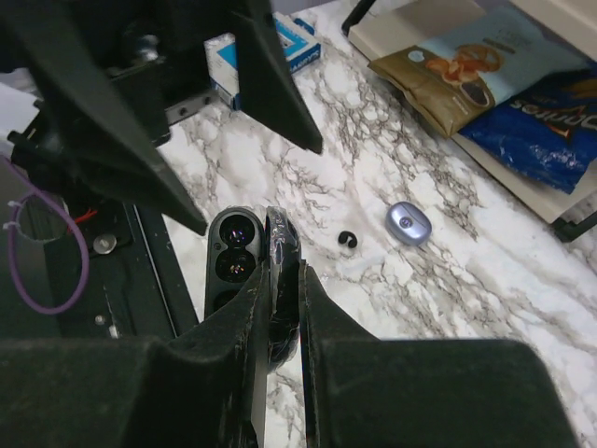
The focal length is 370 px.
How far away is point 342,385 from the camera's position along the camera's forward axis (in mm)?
34

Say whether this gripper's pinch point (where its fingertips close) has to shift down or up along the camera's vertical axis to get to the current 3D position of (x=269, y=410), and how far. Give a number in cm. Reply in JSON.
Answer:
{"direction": "down", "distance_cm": 18.5}

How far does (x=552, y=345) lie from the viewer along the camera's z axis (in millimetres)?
436

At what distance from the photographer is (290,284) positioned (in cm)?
13.8

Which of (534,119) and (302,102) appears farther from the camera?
(534,119)

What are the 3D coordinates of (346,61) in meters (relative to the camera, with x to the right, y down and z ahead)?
(0.081, -0.294, 0.651)

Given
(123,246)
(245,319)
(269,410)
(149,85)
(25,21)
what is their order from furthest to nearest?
(123,246)
(269,410)
(149,85)
(25,21)
(245,319)

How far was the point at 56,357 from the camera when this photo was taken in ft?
0.109

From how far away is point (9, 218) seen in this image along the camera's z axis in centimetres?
50.6

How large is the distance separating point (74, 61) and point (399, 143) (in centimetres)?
49.4

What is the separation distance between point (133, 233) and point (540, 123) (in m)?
0.577

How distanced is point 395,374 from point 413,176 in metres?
0.542

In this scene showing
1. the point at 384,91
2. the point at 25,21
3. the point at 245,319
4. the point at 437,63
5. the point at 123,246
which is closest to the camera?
the point at 245,319

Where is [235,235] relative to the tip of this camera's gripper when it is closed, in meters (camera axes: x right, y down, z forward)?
(-0.022, -0.016, 0.006)

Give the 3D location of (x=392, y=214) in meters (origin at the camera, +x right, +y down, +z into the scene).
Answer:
(0.122, -0.016, 0.489)

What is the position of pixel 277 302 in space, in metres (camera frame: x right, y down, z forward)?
(-0.009, 0.028, 0.135)

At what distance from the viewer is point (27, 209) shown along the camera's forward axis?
0.516 metres

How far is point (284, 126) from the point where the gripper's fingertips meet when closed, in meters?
0.115

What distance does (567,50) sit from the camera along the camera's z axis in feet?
1.839

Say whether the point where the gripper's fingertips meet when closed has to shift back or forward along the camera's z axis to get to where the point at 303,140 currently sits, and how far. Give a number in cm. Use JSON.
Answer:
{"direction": "forward", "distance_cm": 7.8}

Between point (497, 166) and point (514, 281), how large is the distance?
6.45 inches

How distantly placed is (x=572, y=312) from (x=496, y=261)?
4.12 inches

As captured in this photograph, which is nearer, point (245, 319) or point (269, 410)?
point (245, 319)

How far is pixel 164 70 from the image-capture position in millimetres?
215

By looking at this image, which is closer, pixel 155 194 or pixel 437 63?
pixel 155 194

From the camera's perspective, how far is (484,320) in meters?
0.449

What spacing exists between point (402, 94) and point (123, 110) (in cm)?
54.7
